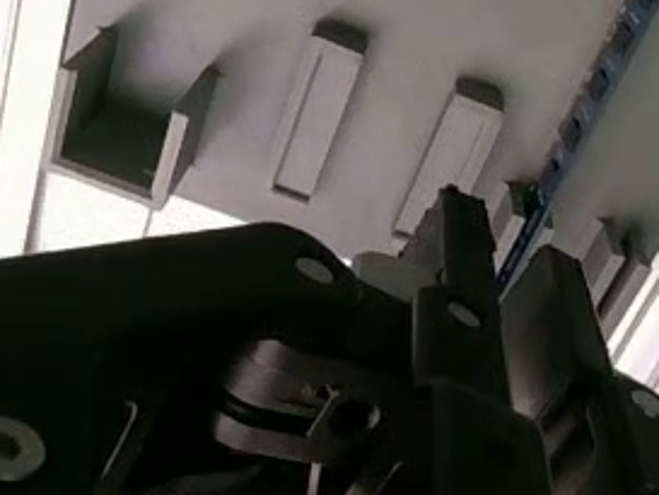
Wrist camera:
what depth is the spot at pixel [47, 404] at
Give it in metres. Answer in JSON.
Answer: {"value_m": 0.078}
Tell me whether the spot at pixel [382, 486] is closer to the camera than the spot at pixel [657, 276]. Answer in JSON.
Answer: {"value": true}
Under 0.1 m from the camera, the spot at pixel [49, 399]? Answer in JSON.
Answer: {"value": true}
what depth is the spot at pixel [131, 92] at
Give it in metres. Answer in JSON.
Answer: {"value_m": 0.325}
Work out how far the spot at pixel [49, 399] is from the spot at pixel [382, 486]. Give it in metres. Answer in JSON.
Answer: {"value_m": 0.033}
